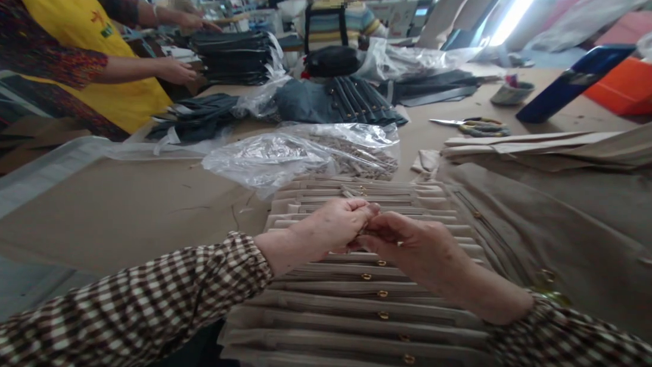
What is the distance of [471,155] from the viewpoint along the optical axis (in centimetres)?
40.7

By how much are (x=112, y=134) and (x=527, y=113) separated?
1370 millimetres

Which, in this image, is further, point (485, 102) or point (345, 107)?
point (485, 102)

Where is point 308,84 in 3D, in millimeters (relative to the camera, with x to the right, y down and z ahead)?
(-62, -427, 626)

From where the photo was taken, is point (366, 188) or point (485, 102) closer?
point (366, 188)

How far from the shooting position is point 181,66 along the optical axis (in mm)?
626

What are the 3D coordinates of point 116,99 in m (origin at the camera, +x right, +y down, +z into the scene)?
(-0.744, -0.396, 0.631)

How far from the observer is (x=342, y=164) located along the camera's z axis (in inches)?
16.86

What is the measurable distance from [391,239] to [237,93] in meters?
0.96

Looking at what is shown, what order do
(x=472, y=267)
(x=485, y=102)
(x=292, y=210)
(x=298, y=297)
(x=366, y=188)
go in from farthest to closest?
(x=485, y=102) > (x=366, y=188) > (x=292, y=210) > (x=298, y=297) > (x=472, y=267)

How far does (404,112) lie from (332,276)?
651 millimetres

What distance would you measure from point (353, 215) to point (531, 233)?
29.1 centimetres

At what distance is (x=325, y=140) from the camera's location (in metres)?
0.47

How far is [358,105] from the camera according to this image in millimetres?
556

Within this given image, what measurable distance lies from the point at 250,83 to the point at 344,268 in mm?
1030

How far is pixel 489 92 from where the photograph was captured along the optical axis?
0.68 meters

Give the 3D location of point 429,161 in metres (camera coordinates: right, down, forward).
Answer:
(0.238, -0.068, 0.455)

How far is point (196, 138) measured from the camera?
1.799 ft

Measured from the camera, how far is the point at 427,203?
0.33 metres

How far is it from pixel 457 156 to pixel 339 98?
0.39 metres

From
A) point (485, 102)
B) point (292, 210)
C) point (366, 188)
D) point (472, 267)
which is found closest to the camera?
point (472, 267)

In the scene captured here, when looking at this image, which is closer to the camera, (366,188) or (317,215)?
(317,215)

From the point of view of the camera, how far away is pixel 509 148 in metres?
0.35
